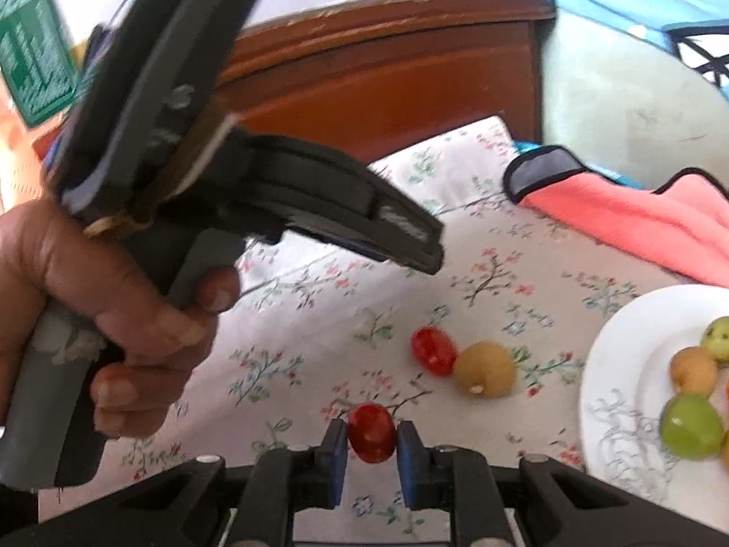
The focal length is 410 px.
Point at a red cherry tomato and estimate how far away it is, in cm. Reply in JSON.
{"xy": [372, 431], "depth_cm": 12.8}
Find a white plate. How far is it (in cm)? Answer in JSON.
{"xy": [625, 359], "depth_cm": 18.1}
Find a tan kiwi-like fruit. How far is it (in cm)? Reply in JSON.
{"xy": [484, 370], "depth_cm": 18.5}
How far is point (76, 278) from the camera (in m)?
0.088
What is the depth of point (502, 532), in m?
0.061
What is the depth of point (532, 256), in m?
0.266
